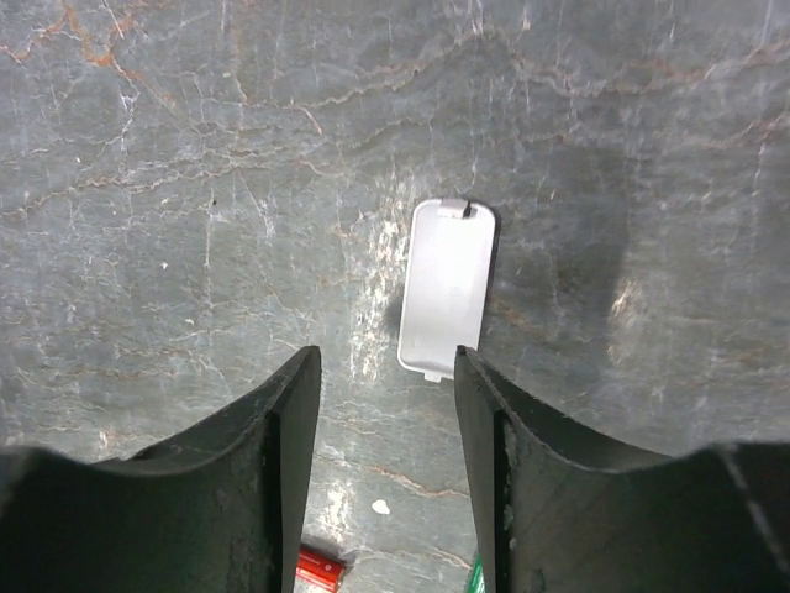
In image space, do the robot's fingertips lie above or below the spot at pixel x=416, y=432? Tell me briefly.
The robot's fingertips appear above the spot at pixel x=416, y=432 in the picture.

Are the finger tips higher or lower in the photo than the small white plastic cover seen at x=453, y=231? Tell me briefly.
In the photo, the finger tips appear lower than the small white plastic cover seen at x=453, y=231.

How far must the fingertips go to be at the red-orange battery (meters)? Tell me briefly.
Roughly 0.114 m.

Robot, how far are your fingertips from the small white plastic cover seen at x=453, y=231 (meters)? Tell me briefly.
0.047 m, roughly.

